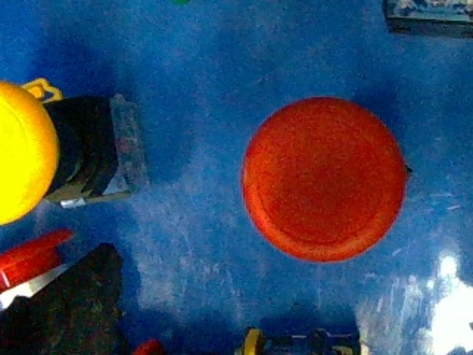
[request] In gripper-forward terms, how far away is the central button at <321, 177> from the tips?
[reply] It's 3.5 cm.
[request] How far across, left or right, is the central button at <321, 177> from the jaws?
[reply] Roughly 0.4 cm left for the central button at <321, 177>.
